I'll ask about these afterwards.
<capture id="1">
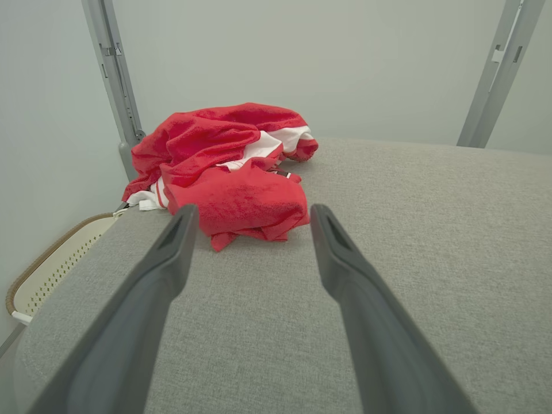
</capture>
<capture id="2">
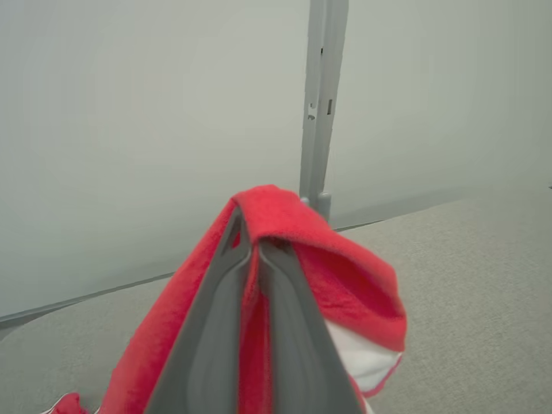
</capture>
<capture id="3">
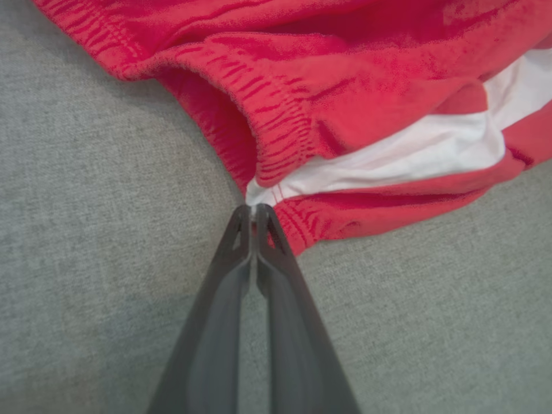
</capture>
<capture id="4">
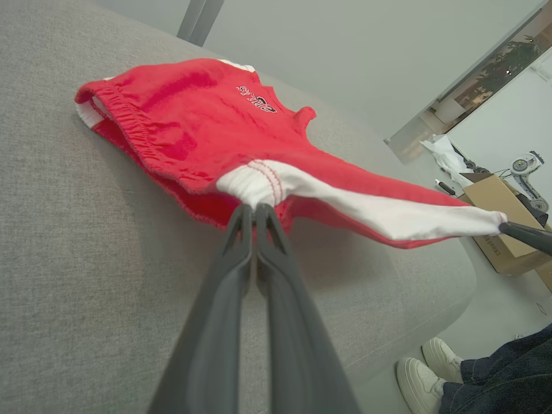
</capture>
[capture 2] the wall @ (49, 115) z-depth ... 17.4 inches
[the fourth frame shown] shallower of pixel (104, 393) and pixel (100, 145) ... pixel (104, 393)
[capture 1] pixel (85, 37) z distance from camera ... 24.5 inches
